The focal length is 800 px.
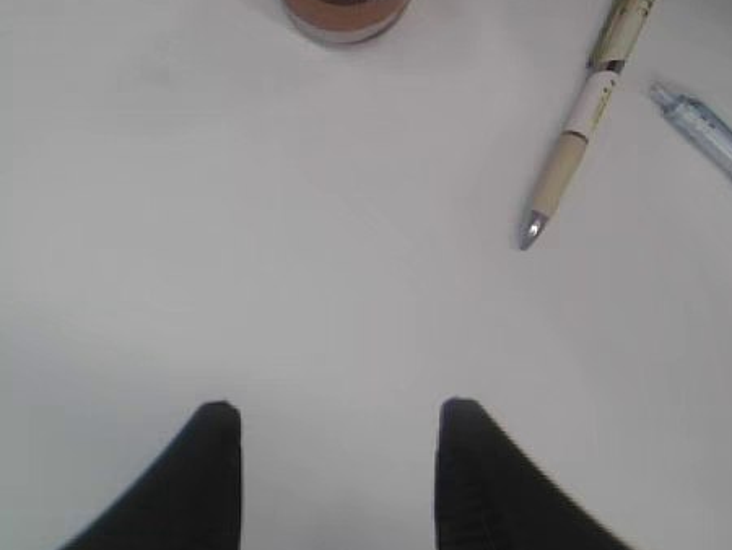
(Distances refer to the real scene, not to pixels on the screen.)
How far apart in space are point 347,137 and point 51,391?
0.509 ft

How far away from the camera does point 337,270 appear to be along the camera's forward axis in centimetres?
32.8

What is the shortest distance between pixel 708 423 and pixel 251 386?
0.634 feet

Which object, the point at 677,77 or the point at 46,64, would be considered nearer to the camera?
the point at 46,64

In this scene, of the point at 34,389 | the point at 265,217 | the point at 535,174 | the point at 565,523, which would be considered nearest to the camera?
the point at 565,523

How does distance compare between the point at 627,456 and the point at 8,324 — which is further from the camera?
the point at 627,456

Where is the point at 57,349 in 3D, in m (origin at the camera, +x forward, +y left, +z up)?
(0.302, 0.118, -0.028)

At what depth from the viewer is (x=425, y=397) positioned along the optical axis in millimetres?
328

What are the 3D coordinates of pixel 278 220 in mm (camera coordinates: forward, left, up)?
(326, 36, 22)

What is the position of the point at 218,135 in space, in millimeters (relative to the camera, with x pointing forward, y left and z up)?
(325, 61, 57)

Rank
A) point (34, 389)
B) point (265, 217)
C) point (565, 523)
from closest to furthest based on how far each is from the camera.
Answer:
point (565, 523) < point (34, 389) < point (265, 217)

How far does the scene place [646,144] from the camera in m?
0.363

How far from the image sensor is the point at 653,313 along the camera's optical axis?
35.2 centimetres

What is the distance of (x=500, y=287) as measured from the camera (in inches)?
13.40

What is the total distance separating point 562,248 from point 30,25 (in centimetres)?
23.9

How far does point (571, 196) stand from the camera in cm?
35.3

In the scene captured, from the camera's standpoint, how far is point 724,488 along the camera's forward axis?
0.347 metres

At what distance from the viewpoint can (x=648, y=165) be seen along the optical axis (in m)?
0.362

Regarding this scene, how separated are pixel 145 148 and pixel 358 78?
9.5 cm

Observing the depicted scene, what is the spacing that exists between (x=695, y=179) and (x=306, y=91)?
0.178 meters

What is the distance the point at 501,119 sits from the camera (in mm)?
351

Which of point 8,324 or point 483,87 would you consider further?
point 483,87

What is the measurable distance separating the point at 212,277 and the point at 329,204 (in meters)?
0.057
